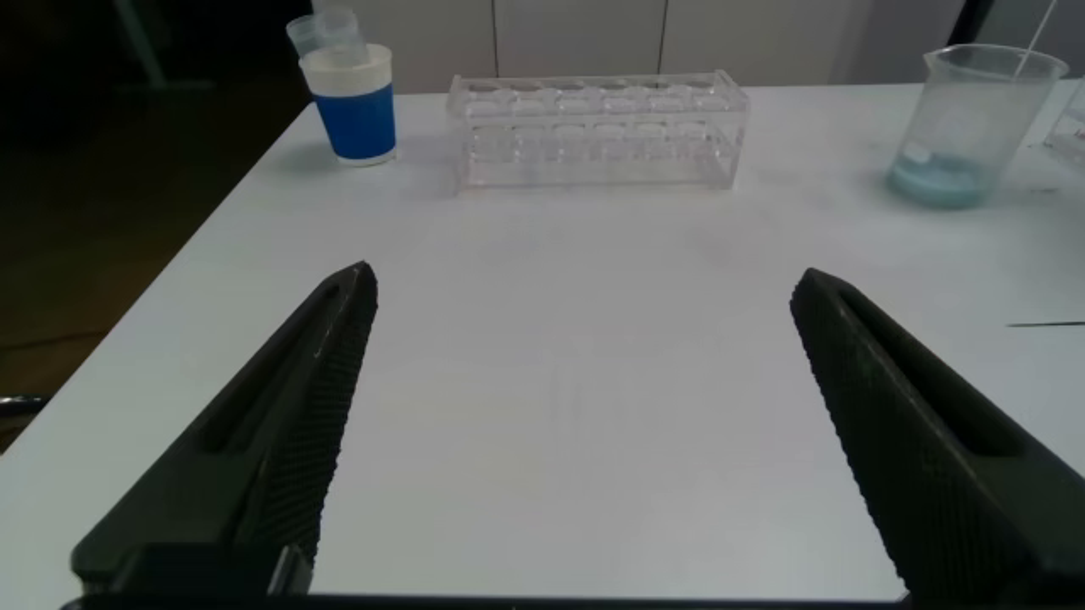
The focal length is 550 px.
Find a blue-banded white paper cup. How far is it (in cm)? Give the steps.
Position in the image: (351, 90)
Endpoints: (346, 66), (351, 164)
Size in the image = √((351 - 346)² + (164 - 66)²) = 98 px
Physical size ≈ 8.7 cm
Depth = focal length × physical size / size in the image = 550 × 8.7 / 98 = 48.8 cm
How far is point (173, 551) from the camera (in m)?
0.06
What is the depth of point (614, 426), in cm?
27.8
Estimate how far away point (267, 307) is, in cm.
35.5
